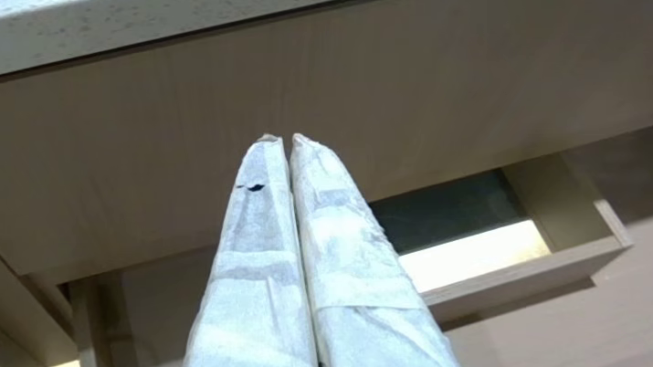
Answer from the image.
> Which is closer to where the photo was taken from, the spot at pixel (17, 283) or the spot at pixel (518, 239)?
the spot at pixel (17, 283)
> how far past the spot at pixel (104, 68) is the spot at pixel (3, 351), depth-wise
roughly 0.223m
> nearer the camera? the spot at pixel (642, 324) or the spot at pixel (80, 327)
the spot at pixel (80, 327)
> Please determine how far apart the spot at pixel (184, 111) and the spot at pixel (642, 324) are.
roughly 0.713m
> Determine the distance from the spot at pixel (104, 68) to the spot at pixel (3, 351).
roughly 0.390m
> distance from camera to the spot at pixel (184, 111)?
roughly 0.418m
